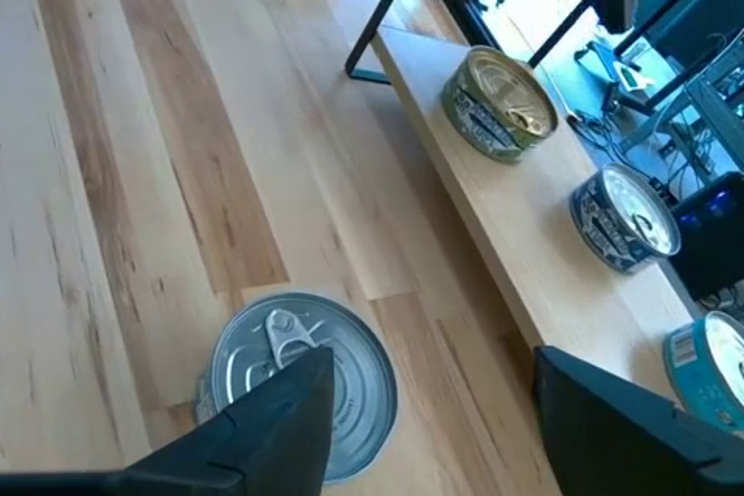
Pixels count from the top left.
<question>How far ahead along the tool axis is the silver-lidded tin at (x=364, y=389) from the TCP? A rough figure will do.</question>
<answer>10cm from the fingertips.</answer>
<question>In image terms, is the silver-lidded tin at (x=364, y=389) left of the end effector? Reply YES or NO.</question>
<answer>YES.</answer>
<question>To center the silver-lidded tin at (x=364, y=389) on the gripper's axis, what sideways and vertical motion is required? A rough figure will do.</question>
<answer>Shift 2cm to the left and 7cm down.</answer>
